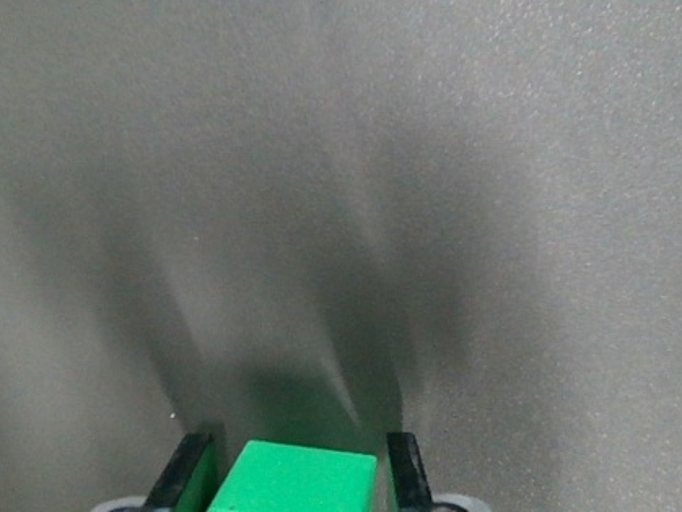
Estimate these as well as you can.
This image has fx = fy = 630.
### Does point (x=12, y=112) lie beyond 10 in of the camera?
Options: No | Yes
No

### Compare the depth of point (x=246, y=371) and point (x=541, y=34). Which is farther?
Options: point (x=246, y=371) | point (x=541, y=34)
point (x=246, y=371)

### Which is at less depth: point (x=30, y=468) or point (x=227, y=99)?
Options: point (x=30, y=468) | point (x=227, y=99)
point (x=227, y=99)

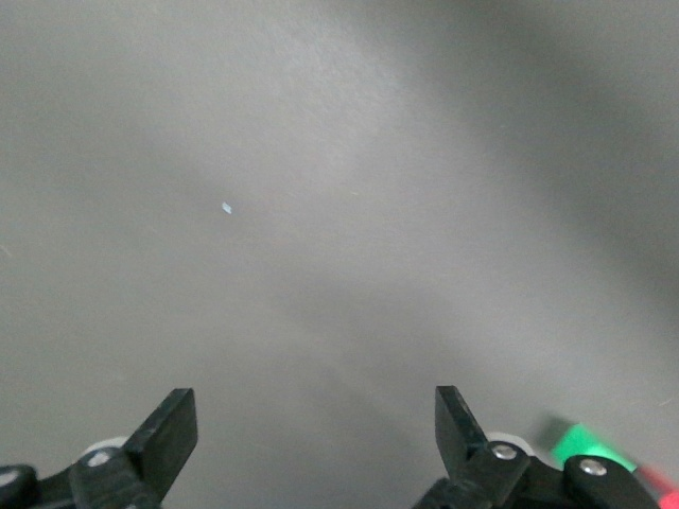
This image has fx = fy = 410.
### Does point (x=412, y=409) lie beyond 30 in of the camera?
Options: No | Yes
No

